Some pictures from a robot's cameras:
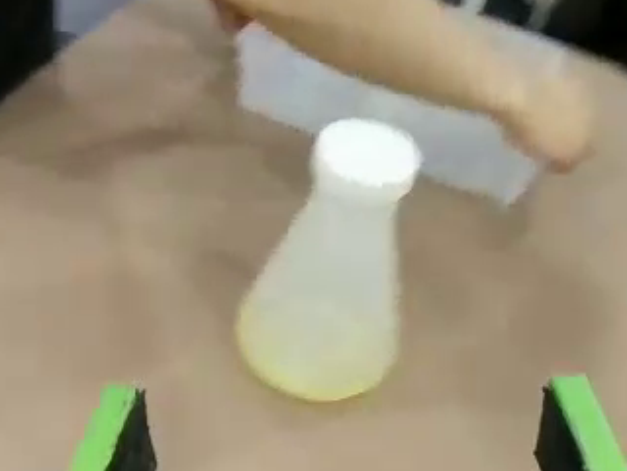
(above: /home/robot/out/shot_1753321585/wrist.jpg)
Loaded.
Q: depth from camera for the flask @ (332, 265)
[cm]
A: 37.6
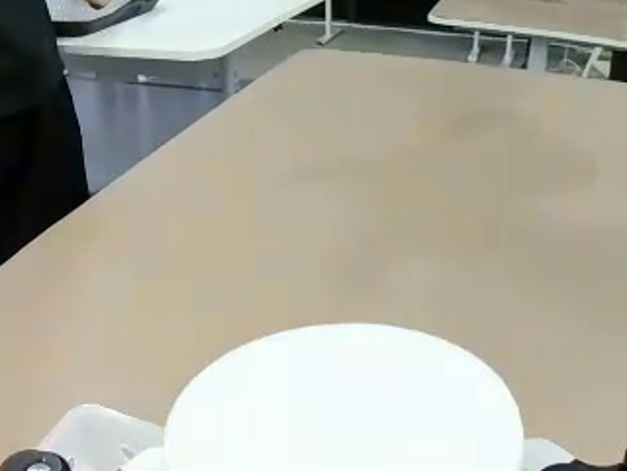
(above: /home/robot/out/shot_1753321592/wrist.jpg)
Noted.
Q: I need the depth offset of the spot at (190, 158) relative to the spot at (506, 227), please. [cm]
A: 11.9
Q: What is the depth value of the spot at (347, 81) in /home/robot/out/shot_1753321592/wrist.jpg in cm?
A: 88.8
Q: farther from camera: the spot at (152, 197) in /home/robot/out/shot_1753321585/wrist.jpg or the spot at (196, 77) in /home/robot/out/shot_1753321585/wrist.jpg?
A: spot at (196, 77) in /home/robot/out/shot_1753321585/wrist.jpg
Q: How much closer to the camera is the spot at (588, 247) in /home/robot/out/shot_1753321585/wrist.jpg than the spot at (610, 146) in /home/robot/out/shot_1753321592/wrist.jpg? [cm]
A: 10.8
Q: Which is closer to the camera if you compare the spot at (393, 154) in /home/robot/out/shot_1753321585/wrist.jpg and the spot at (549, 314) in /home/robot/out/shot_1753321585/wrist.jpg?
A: spot at (393, 154) in /home/robot/out/shot_1753321585/wrist.jpg
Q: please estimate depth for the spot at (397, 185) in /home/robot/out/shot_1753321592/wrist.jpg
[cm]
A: 61.3
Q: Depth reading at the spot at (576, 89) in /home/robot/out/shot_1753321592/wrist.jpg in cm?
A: 86.3
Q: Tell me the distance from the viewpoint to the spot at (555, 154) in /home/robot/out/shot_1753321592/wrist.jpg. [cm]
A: 67.9
